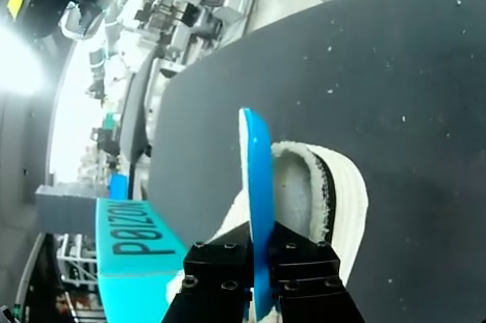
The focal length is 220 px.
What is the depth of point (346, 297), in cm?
6.1
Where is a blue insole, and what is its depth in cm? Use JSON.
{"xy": [254, 172], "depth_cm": 9.5}
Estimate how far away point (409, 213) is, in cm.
11.0
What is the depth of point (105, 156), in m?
4.217
